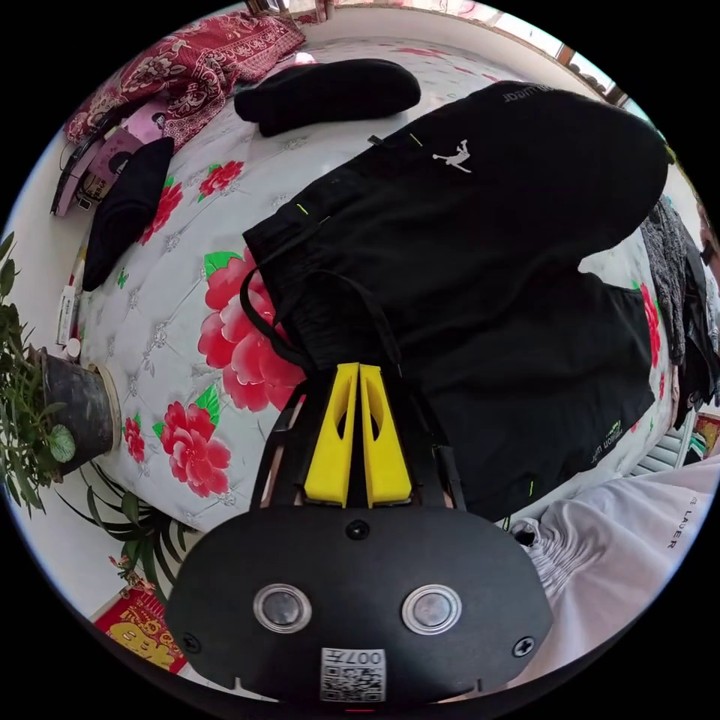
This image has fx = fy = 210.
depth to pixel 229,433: 19.0cm
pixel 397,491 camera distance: 6.1cm
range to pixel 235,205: 18.6cm
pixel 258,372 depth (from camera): 18.8cm
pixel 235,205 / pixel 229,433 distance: 27.0cm
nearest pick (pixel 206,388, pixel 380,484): pixel 380,484
